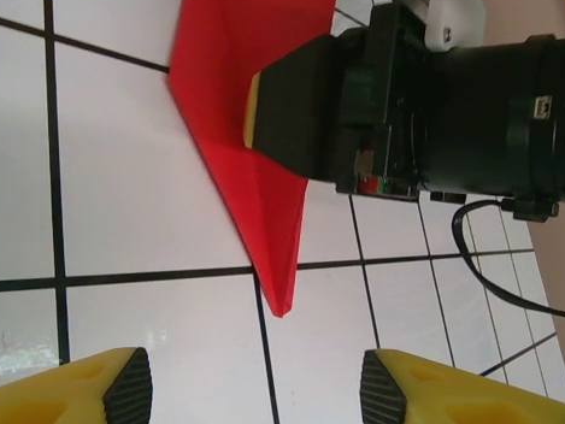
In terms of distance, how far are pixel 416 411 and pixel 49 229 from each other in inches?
5.69

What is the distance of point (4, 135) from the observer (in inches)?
6.41

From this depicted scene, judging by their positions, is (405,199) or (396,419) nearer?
(396,419)

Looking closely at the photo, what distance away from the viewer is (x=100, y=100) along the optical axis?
0.196 m

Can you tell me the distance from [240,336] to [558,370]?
1.609 feet

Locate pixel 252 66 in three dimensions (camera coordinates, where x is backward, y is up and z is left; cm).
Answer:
(-25.5, 7.9, 1.6)

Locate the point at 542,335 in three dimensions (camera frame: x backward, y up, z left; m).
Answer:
(-0.552, -0.137, -0.289)

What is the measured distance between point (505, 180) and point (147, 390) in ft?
0.439

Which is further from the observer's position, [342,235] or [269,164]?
[342,235]

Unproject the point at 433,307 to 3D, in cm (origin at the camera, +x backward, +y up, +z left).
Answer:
(-37.4, -7.3, -11.4)

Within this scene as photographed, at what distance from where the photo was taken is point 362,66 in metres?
0.166

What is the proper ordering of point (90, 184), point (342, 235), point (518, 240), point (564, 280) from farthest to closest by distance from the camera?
point (564, 280), point (518, 240), point (342, 235), point (90, 184)

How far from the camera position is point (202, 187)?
228 mm

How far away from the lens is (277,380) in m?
0.235

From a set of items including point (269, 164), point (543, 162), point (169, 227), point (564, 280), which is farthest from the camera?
point (564, 280)

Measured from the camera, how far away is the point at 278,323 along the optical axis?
0.803 feet

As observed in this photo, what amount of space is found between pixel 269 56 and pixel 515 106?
13.2 centimetres

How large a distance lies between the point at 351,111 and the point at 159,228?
95 mm

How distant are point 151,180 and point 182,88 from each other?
5.4 cm

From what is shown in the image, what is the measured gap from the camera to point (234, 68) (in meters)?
0.259

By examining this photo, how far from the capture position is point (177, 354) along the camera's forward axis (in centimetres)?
19.6

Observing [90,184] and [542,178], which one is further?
[90,184]

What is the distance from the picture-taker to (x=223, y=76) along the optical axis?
25.2 cm
